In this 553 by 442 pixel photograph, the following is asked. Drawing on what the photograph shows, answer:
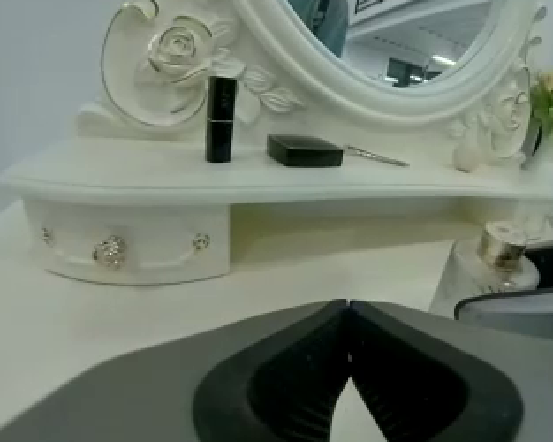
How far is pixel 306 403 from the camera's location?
89mm

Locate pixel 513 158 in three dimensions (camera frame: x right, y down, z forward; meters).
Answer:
(0.483, -0.114, 0.399)

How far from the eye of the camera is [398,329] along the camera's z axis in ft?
0.269

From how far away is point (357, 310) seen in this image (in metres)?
0.099

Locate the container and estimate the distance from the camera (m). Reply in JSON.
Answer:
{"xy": [507, 248], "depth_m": 0.131}

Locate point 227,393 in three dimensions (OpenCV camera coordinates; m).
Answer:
(-0.014, 0.043, 0.065)

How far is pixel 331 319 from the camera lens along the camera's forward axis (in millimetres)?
98

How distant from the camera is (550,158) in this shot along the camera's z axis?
364 millimetres

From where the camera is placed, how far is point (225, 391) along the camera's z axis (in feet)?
0.214

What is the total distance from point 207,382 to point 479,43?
1.858 feet

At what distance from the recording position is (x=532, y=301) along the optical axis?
0.104 metres

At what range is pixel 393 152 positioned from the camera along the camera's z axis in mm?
384
